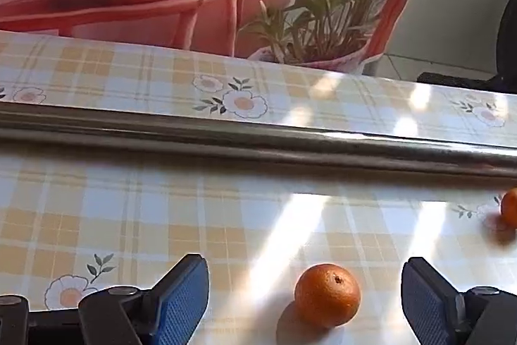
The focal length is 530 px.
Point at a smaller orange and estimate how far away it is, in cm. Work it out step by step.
Pixel: (326, 296)
Opposite edges: (294, 295), (360, 295)
Apparent size = 360 - 294 = 66 px
True size ≈ 3.7 cm
Depth = focal length · true size / apparent size = 530 · 3.7 / 66 = 29.7 cm
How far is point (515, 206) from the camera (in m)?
0.399
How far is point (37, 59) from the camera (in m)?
0.422
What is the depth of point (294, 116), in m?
0.454
